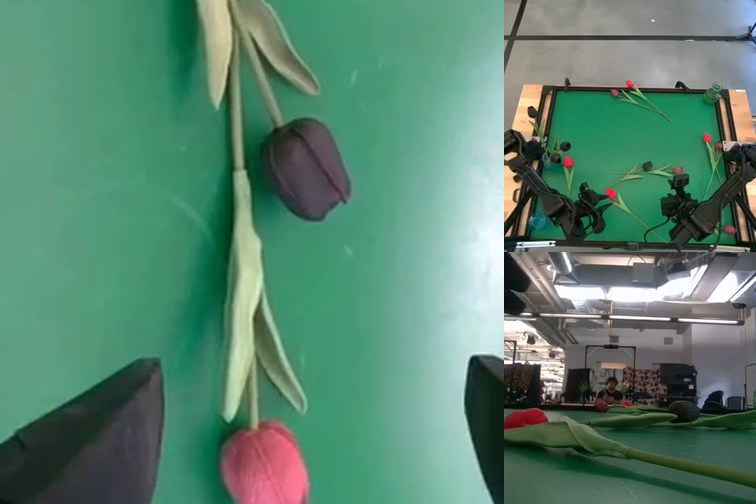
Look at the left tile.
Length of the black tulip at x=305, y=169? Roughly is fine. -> ~0.05 m.
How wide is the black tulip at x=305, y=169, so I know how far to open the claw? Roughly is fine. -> ~0.03 m.
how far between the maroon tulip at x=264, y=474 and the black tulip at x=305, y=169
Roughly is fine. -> ~0.14 m.
